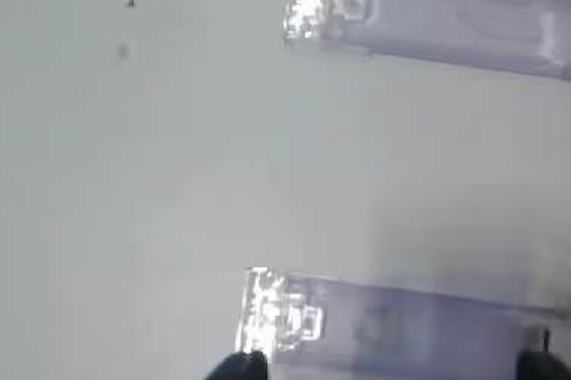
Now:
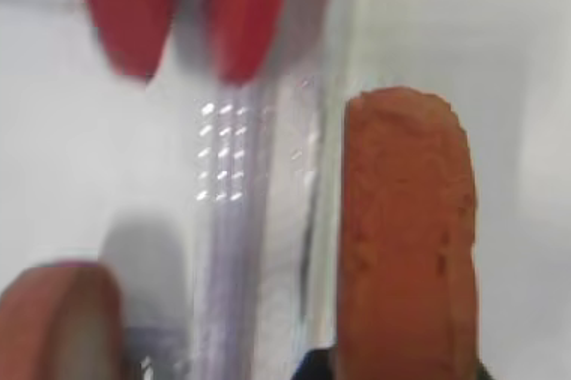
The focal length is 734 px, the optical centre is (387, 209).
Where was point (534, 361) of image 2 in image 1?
out of view
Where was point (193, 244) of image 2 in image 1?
out of view
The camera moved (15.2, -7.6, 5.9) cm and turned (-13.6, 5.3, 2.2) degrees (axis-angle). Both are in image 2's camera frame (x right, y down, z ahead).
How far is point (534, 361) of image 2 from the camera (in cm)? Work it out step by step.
In image 1: out of view, so can't triangulate
Depth by eye: about 27.2 cm
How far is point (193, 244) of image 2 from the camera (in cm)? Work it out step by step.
In image 1: out of view, so can't triangulate
Depth by eye: about 24.7 cm
